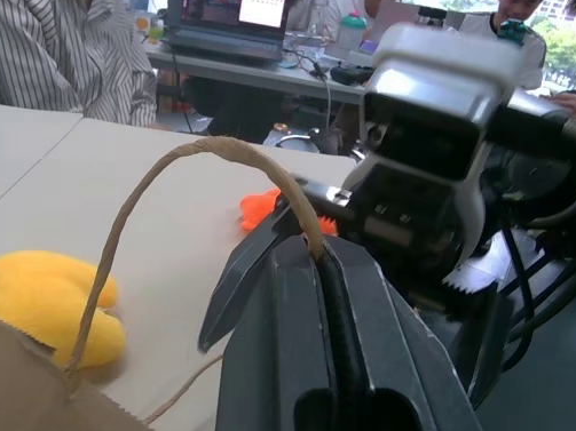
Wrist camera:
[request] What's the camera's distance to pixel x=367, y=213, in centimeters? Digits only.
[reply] 18.6
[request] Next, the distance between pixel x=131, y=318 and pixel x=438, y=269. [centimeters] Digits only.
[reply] 25.6
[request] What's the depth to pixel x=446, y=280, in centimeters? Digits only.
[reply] 19.4
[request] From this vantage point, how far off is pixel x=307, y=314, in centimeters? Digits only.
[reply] 6.6
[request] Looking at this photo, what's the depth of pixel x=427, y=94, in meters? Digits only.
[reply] 0.154
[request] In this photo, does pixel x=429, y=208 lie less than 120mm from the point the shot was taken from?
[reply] Nope
